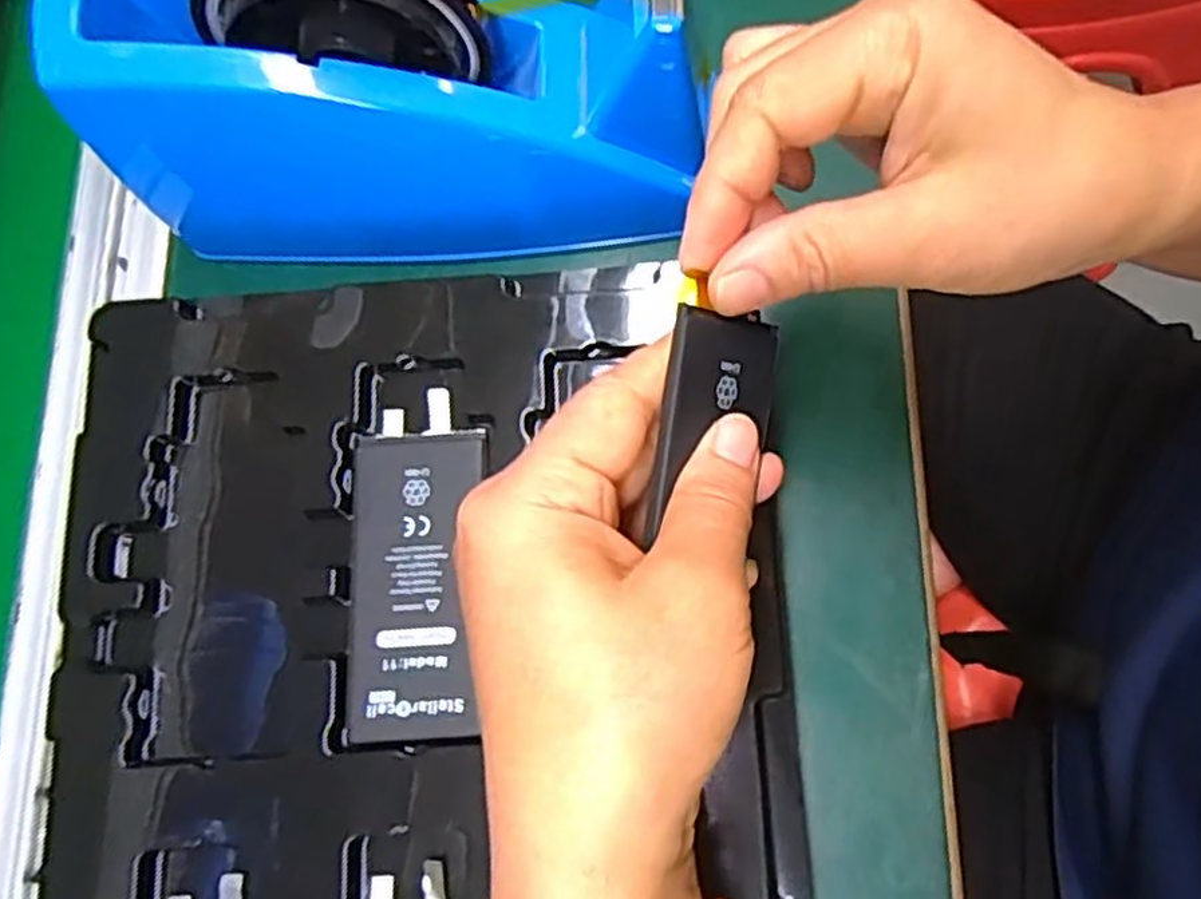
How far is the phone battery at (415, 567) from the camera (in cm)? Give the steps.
Endpoints: (429, 387), (418, 745)
Real span ≈ 11.5 cm
Span in pixels = √((429 - 418)² + (745 - 387)²) = 358 px
Focal length ≈ 890 px
Distance = focal length × real span / span in pixels = 890 × 11.5 / 358 = 28.6 cm
